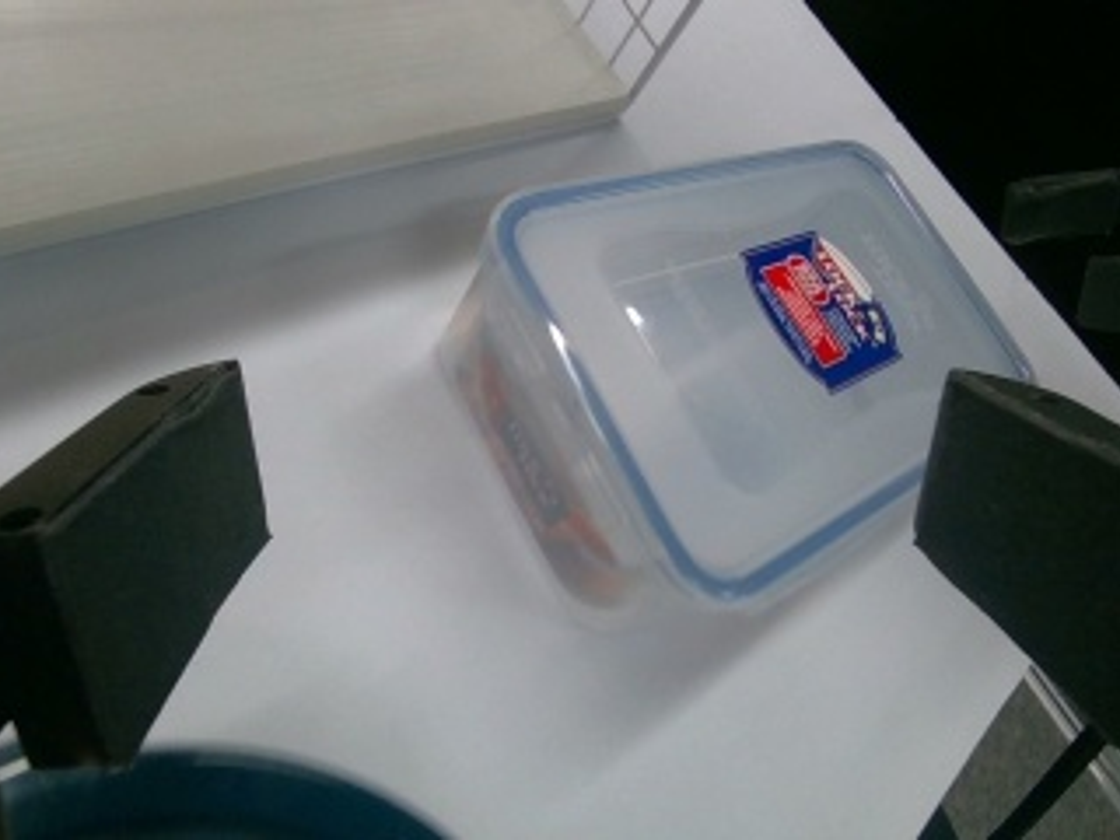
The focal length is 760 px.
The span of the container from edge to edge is five inches.
